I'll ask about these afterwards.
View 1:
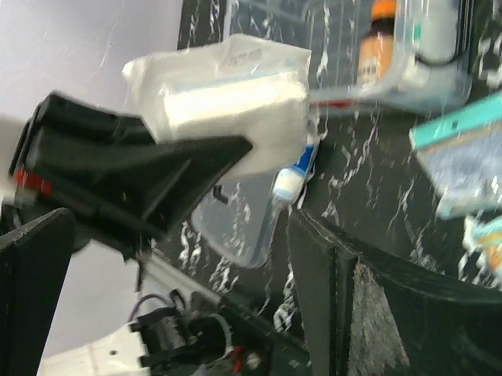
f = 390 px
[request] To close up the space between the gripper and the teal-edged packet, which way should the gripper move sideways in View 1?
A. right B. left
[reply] A
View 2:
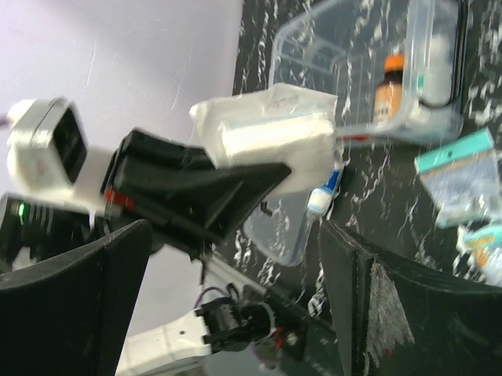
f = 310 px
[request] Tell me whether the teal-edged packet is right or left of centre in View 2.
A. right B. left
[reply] A
